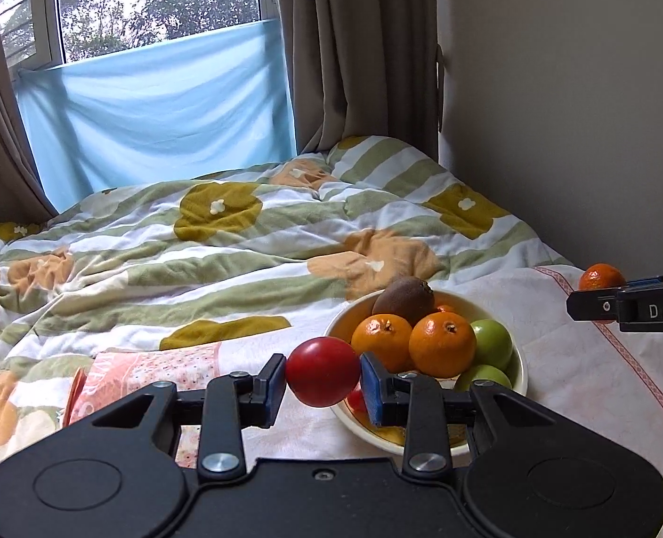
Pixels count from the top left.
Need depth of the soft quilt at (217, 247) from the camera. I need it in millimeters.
Roughly 851 millimeters from the viewpoint.
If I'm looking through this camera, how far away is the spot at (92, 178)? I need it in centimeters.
Roughly 124.8 centimeters.
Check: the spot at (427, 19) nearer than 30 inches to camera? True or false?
false
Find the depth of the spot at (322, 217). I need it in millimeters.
Its depth is about 874 millimeters.
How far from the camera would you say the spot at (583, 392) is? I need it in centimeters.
29.0 centimeters from the camera.
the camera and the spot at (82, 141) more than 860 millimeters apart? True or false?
true
